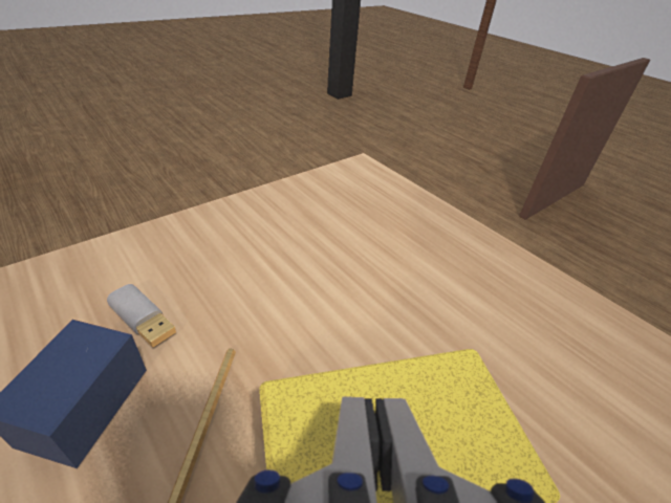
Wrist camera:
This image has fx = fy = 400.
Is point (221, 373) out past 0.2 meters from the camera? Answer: no
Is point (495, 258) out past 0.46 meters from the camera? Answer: no
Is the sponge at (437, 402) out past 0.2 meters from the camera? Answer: no
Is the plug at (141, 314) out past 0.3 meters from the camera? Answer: no
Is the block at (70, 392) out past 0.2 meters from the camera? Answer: no
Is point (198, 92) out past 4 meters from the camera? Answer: no
